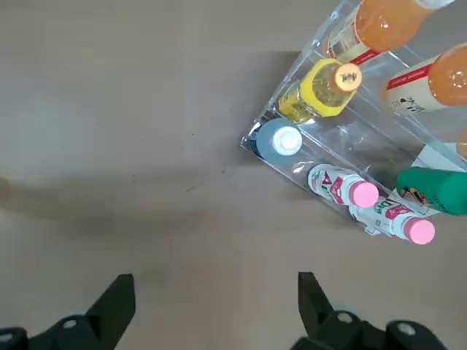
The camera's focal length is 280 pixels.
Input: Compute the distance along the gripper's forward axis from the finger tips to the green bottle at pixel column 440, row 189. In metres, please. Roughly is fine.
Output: The green bottle at pixel column 440, row 189: 0.26 metres.
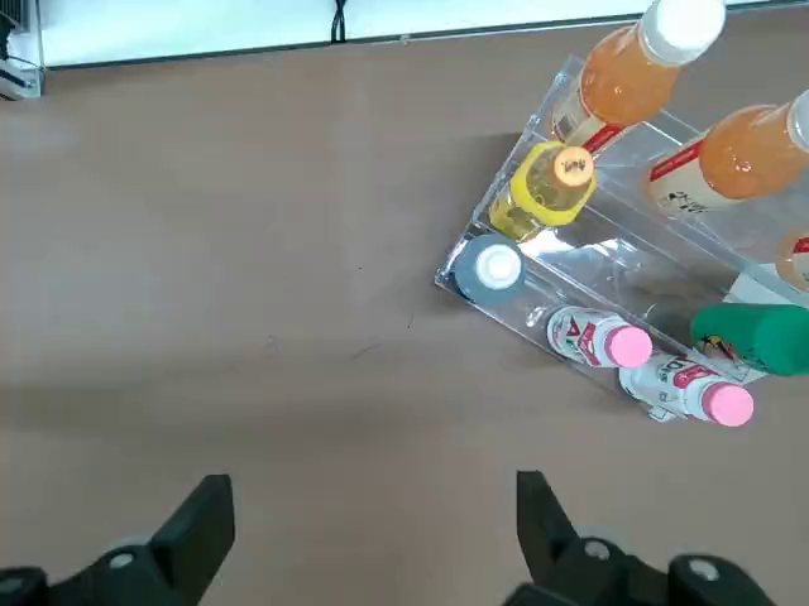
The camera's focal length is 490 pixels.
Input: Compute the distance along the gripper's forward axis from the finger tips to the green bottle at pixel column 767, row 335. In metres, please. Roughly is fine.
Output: The green bottle at pixel column 767, row 335: 0.28 metres.
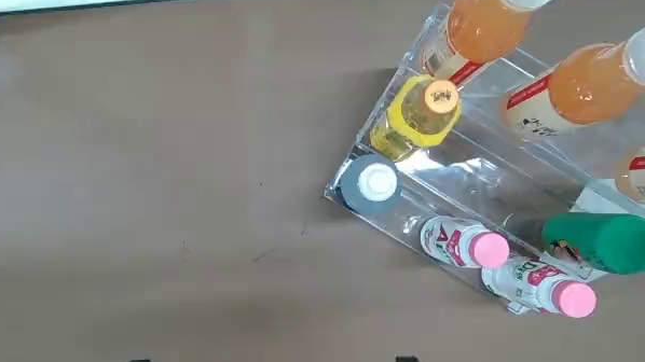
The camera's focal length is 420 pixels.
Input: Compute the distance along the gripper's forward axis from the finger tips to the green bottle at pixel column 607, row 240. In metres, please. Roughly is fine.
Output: The green bottle at pixel column 607, row 240: 0.28 metres.
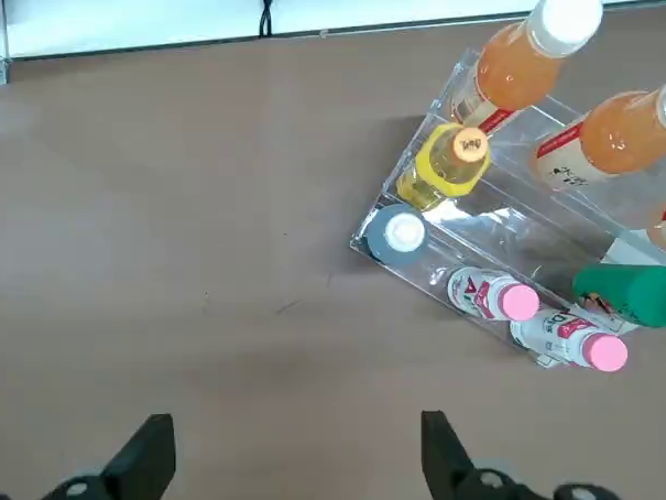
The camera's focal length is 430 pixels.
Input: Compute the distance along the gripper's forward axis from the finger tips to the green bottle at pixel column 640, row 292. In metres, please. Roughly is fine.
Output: The green bottle at pixel column 640, row 292: 0.28 metres.
